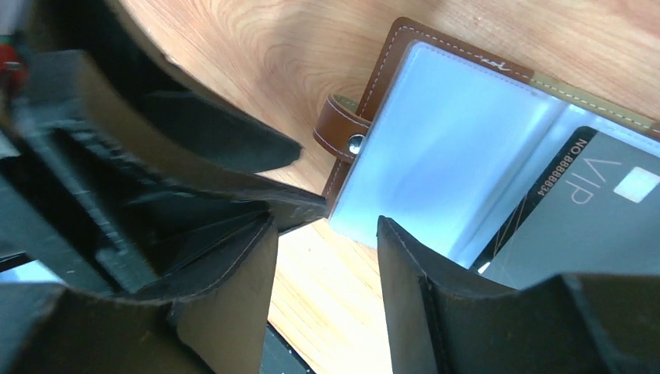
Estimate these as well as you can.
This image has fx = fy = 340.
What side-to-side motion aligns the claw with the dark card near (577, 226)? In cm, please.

10.2 cm to the right

